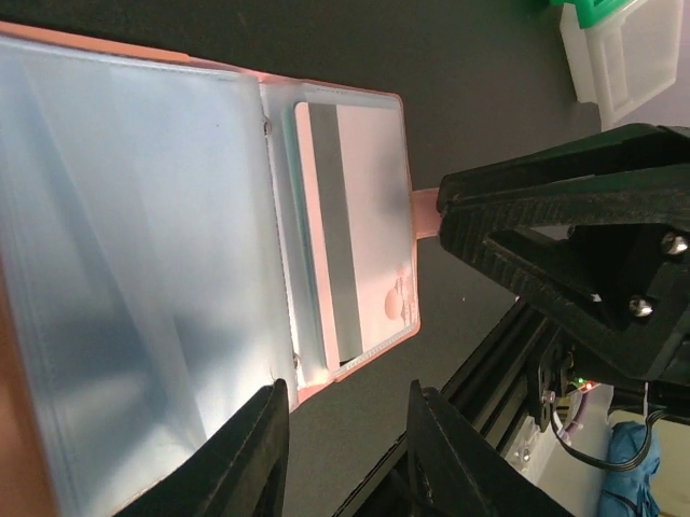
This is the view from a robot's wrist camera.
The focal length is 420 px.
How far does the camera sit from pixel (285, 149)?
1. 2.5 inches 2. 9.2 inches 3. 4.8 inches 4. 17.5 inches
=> 3.
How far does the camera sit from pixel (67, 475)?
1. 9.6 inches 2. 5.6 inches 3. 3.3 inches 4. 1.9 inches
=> 3.
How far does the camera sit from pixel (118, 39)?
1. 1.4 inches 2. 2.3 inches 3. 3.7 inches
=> 3.
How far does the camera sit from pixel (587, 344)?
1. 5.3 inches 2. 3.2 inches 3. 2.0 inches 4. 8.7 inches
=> 1.
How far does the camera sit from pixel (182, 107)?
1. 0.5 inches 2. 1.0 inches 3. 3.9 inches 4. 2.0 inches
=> 3.
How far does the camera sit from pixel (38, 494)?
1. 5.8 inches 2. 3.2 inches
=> 2.
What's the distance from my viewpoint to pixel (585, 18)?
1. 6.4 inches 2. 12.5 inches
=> 2.
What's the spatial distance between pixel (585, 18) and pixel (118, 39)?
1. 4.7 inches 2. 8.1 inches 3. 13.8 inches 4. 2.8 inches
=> 3.
